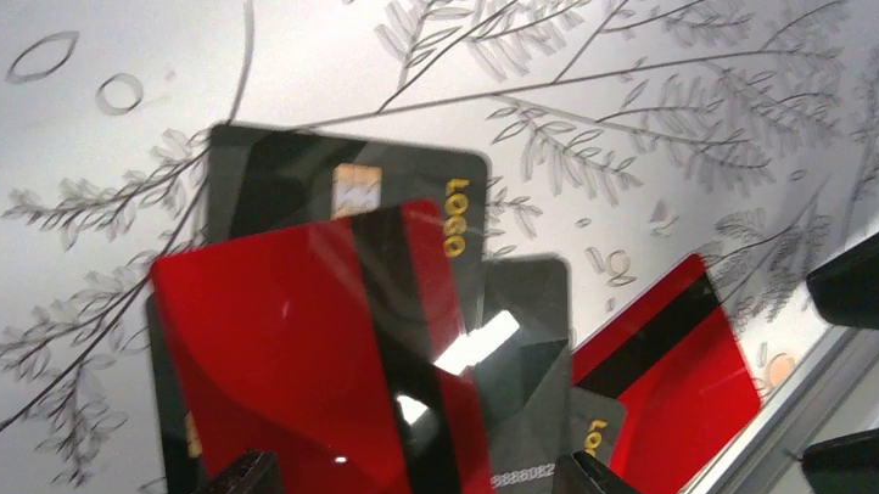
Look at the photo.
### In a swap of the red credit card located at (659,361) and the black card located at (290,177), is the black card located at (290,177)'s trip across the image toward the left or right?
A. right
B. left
A. right

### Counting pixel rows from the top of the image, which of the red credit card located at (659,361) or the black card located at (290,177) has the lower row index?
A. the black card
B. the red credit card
A. the black card

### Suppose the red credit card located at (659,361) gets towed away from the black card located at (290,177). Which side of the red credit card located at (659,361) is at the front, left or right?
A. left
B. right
B. right

